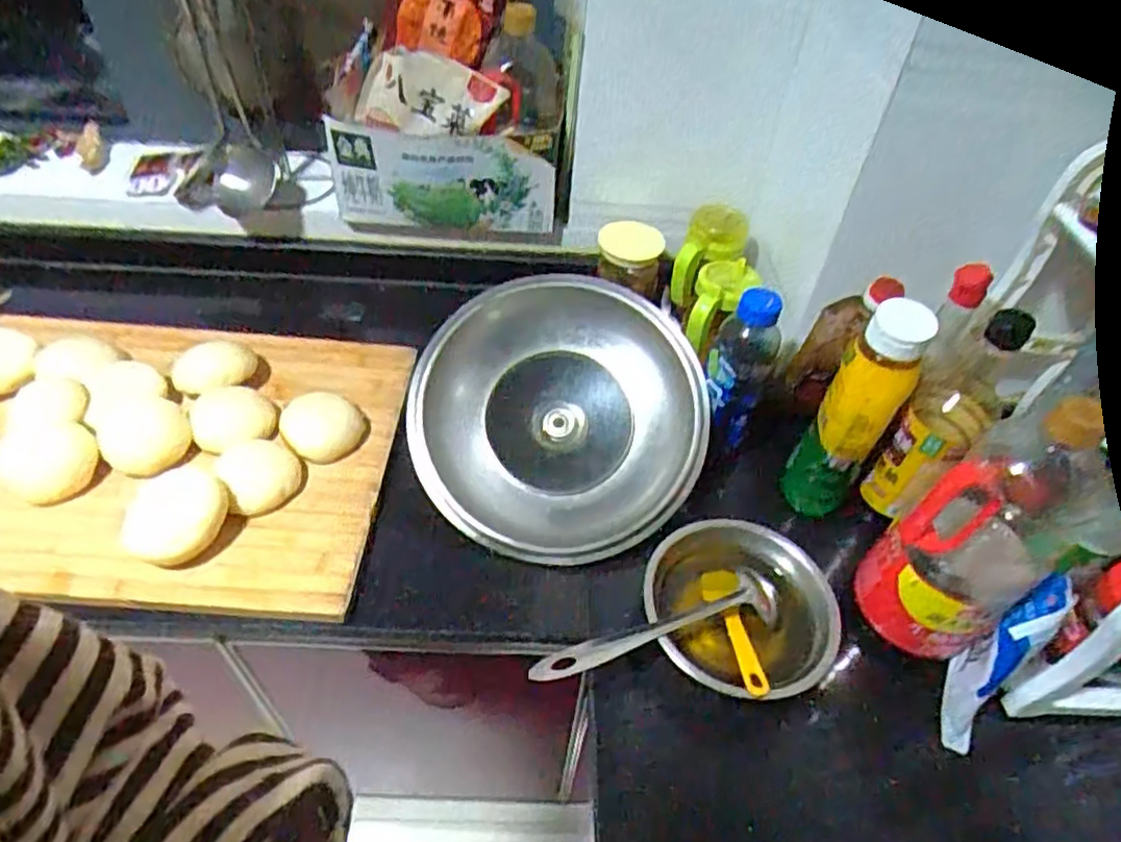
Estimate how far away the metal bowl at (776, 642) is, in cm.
62.2
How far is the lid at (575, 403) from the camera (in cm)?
73.2
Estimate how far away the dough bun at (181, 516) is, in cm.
64.8
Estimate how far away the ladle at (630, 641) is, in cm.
58.7
